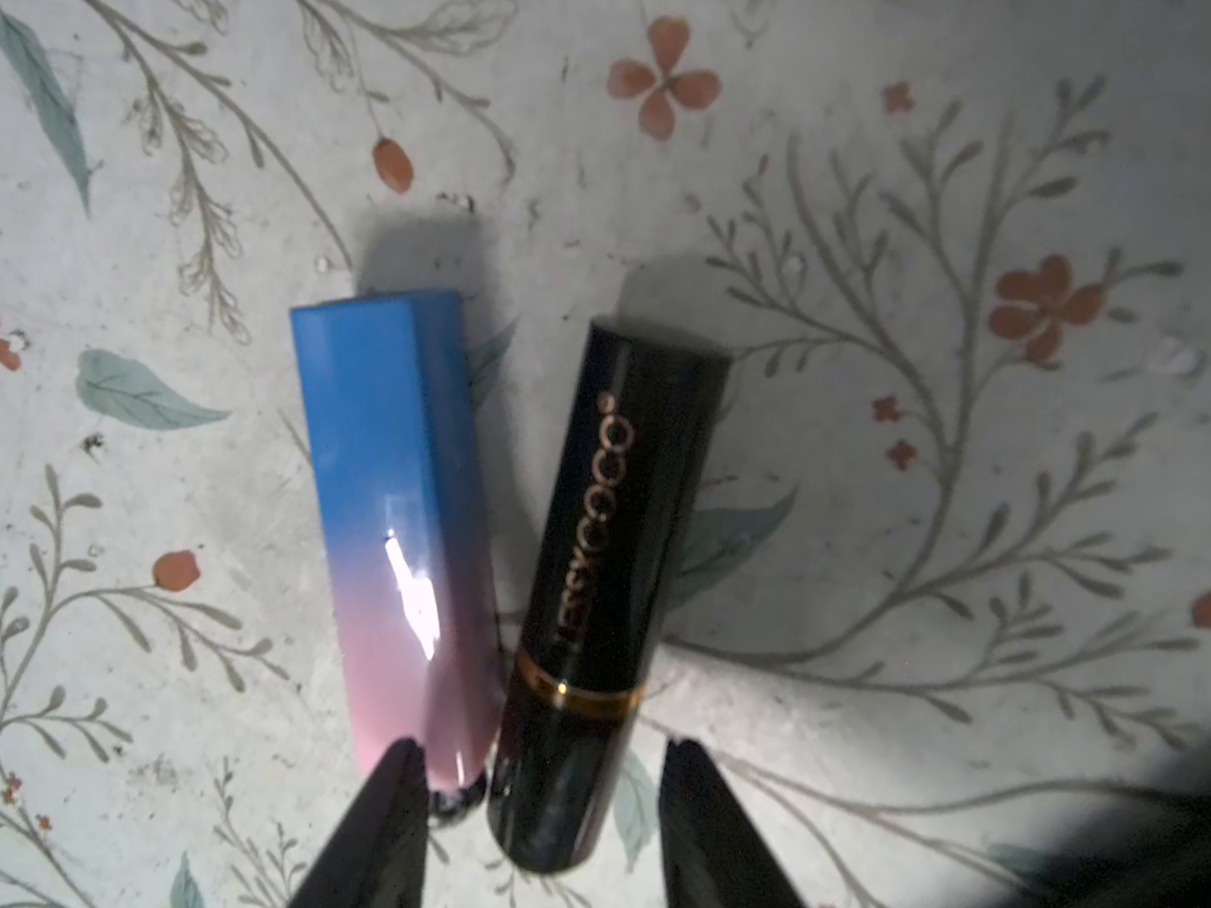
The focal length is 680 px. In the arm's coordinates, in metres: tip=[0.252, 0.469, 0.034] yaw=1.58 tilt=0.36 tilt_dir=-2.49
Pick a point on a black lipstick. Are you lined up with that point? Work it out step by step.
Black lipstick: pixel (608, 557)
Where the gripper would land: (559, 774)
Error right in the picture ≈ 0.007 m
Error up in the picture ≈ 0.032 m
Picture right, in the arm's axes = (cos(yaw), sin(yaw)) = (cos(1.58), sin(1.58)) = (-0.009, 1.000)
Picture up, in the arm's axes = (-sin(yaw), cos(yaw)) = (-1.000, -0.009)
Move = error right * picture right + error up * picture up = 0.007 * (-0.009, 1.000) + 0.032 * (-1.000, -0.009) = (-0.032, 0.007) m
Target = tip + move = (0.252, 0.469) + (-0.032, 0.007) = (0.220, 0.476) m
Distance to move = sqrt((-0.032)^2 + 0.007^2) = 0.033 m
Lined up (within 0.02 m)? 0.033 >= 0.02, so no
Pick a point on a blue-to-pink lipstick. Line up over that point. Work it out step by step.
Blue-to-pink lipstick: pixel (395, 518)
Where the gripper would land: (559, 774)
Error right in the picture ≈ -0.022 m
Error up in the picture ≈ 0.035 m
Picture right, in the arm's axes = (cos(yaw), sin(yaw)) = (cos(1.58), sin(1.58)) = (-0.009, 1.000)
Picture up, in the arm's axes = (-sin(yaw), cos(yaw)) = (-1.000, -0.009)
Move = error right * picture right + error up * picture up = -0.022 * (-0.009, 1.000) + 0.035 * (-1.000, -0.009) = (-0.035, -0.022) m
Target = tip + move = (0.252, 0.469) + (-0.035, -0.022) = (0.217, 0.447) m
Distance to move = sqrt((-0.035)^2 + (-0.022)^2) = 0.041 m
Lined up already (within 0.02 m)? 0.041 >= 0.02, so no
